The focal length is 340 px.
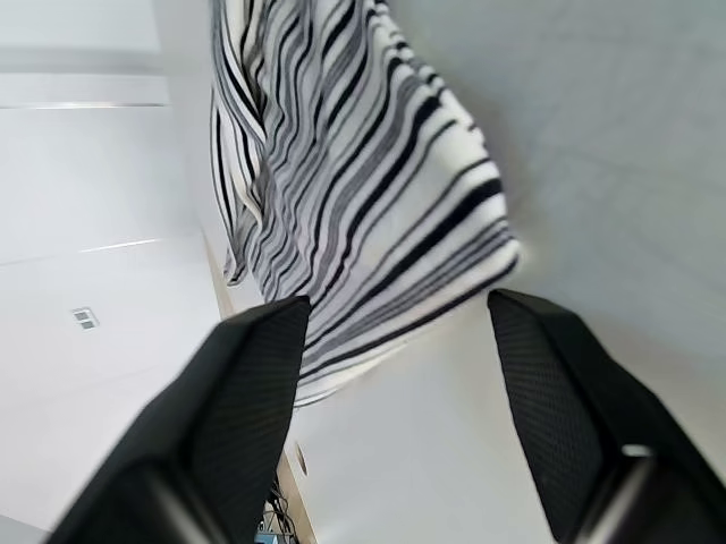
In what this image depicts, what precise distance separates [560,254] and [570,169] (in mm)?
21

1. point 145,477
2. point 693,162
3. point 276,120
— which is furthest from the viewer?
point 276,120

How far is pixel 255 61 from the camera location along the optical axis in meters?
0.177

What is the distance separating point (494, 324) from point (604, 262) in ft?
0.095

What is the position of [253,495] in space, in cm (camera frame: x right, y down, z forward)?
(-2.3, 4.0, 6.6)

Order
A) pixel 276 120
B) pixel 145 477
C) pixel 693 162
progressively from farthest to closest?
pixel 276 120 > pixel 693 162 > pixel 145 477

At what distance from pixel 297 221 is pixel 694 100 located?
0.507 feet

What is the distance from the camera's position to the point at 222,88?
0.202m

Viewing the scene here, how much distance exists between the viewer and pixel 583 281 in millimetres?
85

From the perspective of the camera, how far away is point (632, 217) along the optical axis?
77 mm

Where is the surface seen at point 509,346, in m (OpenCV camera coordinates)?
(0.032, 0.013, 0.082)

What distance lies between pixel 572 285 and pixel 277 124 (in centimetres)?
15.8

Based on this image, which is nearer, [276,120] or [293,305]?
[293,305]

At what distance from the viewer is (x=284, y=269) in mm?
220

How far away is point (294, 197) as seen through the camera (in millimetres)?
177

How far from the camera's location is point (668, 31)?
0.065m

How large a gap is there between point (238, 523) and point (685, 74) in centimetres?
12.0

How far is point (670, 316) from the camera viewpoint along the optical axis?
74 millimetres

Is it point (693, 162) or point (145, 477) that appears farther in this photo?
point (693, 162)

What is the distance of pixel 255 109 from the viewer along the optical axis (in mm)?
191

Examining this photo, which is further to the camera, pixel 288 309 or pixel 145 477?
pixel 288 309

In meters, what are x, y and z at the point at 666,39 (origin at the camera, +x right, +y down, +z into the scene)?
(0.058, -0.050, 0.066)

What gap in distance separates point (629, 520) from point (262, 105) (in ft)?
0.702
